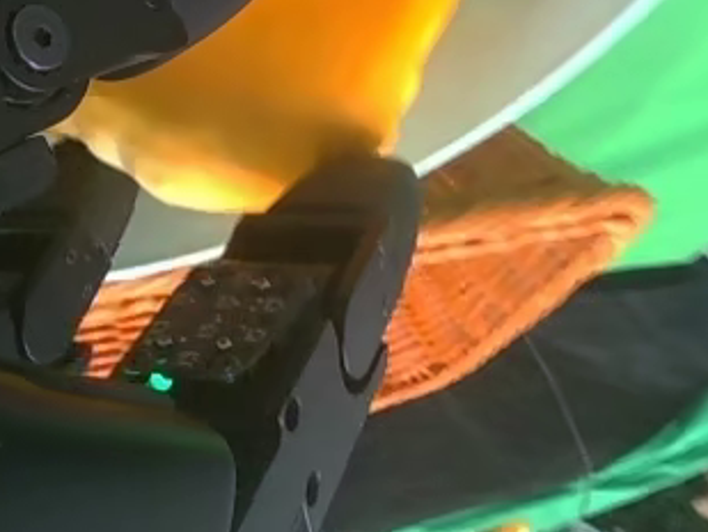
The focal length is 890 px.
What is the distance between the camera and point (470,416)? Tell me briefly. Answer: Approximately 100.3 centimetres.
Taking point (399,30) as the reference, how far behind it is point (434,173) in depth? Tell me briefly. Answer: Approximately 11.6 centimetres.
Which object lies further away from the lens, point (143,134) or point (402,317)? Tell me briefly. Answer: Probably point (402,317).
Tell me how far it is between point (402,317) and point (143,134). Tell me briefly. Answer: Best guess: 25.6 centimetres.
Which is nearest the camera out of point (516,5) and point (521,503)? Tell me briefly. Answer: point (516,5)
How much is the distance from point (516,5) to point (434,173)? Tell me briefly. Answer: 9.9 centimetres
